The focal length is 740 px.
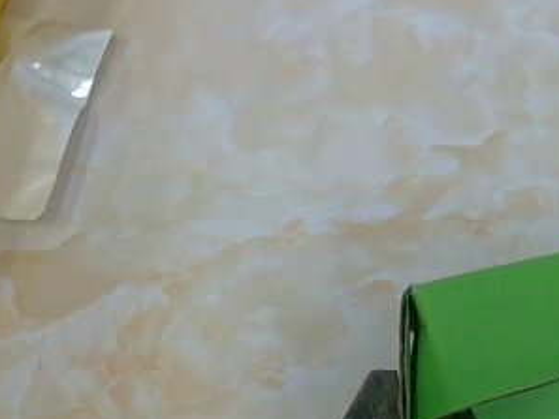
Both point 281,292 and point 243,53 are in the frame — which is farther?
point 243,53

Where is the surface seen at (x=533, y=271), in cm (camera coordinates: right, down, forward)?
(3.9, 0.9, 10.9)

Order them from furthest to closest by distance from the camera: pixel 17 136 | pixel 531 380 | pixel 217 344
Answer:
pixel 17 136
pixel 217 344
pixel 531 380

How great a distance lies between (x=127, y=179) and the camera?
26.6 cm

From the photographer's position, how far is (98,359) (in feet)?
0.79

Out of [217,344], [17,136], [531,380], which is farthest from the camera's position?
[17,136]

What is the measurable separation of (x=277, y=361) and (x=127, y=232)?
6.8 centimetres

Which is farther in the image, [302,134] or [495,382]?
[302,134]

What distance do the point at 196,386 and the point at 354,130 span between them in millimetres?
104

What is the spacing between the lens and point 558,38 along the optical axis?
27.5 cm

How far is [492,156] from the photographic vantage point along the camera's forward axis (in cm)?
25.7

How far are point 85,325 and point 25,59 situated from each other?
98mm

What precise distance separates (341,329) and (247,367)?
32 mm

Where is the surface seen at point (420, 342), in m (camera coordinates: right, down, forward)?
(0.021, 0.020, 0.107)

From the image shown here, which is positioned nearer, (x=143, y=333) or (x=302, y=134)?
(x=143, y=333)

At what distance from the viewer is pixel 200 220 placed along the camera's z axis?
0.26 meters

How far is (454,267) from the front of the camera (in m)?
0.24

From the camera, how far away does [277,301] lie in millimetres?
243

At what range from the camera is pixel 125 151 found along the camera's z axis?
27.1 centimetres

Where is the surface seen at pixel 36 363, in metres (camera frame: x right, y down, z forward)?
(-0.075, 0.049, 0.242)

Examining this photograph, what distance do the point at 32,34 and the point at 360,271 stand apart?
144 millimetres

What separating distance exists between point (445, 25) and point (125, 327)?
160 mm

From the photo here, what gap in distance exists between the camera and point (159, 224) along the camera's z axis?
258mm
